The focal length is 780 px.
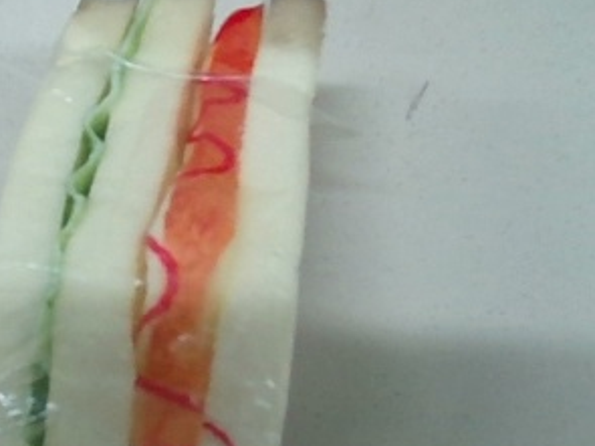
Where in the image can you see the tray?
(579,170)

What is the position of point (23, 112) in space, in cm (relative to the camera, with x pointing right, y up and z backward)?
(-6.7, 2.7, -18.5)

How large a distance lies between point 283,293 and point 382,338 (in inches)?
3.47

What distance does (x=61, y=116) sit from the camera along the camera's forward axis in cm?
12.4

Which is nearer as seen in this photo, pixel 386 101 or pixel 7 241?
pixel 7 241

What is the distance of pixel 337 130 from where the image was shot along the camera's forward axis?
0.643 ft

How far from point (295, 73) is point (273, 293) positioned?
4.0cm

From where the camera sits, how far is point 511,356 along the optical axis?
0.202m

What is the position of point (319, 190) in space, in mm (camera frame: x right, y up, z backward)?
(5, 8, -195)

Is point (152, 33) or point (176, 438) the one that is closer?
point (176, 438)

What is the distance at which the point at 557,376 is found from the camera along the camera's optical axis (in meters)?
0.203

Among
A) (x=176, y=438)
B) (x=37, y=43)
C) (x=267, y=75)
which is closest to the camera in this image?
(x=176, y=438)

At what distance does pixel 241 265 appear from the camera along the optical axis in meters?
0.114

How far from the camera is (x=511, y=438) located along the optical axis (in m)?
0.202

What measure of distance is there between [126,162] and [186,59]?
0.023 metres

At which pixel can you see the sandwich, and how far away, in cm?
[138, 350], 10.8 cm

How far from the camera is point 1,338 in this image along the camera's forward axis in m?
0.107

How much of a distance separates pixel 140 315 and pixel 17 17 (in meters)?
0.108

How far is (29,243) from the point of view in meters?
0.112
